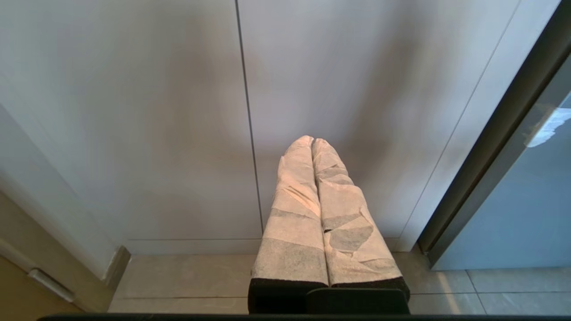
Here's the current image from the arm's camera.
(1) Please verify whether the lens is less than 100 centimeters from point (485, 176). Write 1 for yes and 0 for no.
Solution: 1
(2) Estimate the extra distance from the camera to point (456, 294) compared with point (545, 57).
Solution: 40.2 centimeters
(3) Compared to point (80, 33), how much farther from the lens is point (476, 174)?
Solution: 26.5 centimeters
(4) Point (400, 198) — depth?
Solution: 82.2 centimeters
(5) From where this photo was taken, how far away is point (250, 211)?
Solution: 82.7 centimeters
